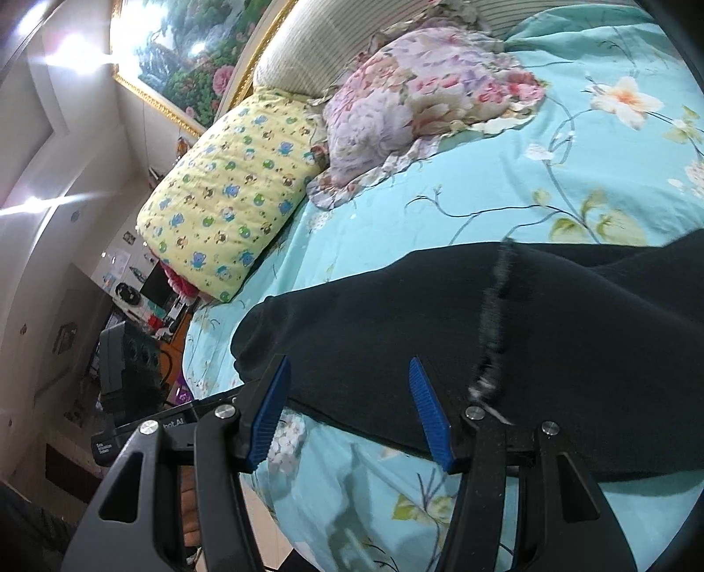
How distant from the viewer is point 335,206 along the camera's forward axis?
484mm

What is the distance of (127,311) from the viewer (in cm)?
214.0

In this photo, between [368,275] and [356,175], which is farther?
[356,175]

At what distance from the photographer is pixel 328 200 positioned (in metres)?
0.508

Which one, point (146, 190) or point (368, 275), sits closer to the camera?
point (368, 275)

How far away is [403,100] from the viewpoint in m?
0.330

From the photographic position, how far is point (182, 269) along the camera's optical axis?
1.558 feet

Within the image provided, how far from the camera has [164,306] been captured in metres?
2.333

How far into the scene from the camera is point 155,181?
203.5 cm

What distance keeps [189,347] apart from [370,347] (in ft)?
1.535

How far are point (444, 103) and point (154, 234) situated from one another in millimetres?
616

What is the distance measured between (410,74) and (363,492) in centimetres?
51.0

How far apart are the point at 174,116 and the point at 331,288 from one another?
156.7 centimetres

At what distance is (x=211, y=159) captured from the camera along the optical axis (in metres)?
0.520

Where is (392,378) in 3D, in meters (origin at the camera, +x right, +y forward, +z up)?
(0.032, 0.196, -0.065)

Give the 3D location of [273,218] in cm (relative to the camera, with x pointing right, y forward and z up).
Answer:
(-16.0, 54.4, 15.5)

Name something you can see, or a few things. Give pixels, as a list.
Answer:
- black pants (550, 335)
